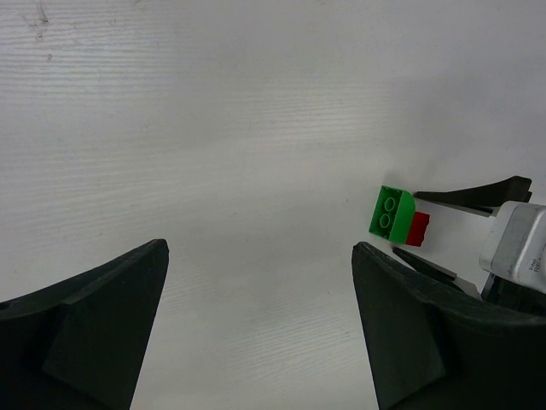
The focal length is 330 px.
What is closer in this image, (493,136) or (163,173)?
(163,173)

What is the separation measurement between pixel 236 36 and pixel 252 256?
175 millimetres

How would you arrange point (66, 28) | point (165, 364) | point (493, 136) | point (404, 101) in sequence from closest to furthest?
point (66, 28) < point (165, 364) < point (404, 101) < point (493, 136)

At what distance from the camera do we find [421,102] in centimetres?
31.3

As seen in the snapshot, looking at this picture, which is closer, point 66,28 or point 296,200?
point 66,28

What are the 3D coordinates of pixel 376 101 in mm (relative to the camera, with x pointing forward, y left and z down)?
(297, -96, -97)

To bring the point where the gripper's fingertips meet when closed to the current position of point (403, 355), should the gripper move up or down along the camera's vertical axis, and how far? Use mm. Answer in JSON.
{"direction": "down", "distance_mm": 23}

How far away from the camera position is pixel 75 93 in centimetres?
22.2

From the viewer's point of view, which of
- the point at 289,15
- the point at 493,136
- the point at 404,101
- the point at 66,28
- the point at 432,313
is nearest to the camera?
the point at 432,313

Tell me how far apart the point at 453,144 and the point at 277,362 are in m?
0.28

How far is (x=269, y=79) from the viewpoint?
0.26m

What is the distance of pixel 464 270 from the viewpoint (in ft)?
1.24

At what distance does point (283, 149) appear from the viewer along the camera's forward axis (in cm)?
27.8

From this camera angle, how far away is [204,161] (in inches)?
10.18

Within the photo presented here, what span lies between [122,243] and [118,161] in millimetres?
61

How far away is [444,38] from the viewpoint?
0.31m

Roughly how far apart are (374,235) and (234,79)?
0.19 meters

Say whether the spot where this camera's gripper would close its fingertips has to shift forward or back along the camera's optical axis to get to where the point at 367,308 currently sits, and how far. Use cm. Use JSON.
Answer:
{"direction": "back", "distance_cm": 2.7}

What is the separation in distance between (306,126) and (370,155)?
2.75 inches

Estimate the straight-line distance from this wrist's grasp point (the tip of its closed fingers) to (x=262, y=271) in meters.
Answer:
0.15

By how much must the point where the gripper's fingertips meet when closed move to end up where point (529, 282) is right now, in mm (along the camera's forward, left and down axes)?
(13, -134, 19)

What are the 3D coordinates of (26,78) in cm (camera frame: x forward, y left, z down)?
(21.1, 15.6, -8.5)

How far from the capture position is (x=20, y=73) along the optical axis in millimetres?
210

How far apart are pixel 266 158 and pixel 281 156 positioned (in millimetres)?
14

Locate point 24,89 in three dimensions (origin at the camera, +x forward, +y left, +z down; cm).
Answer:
(21.2, 15.8, -7.8)

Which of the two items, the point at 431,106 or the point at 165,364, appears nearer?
the point at 165,364

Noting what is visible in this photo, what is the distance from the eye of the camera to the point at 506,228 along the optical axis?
0.583 ft
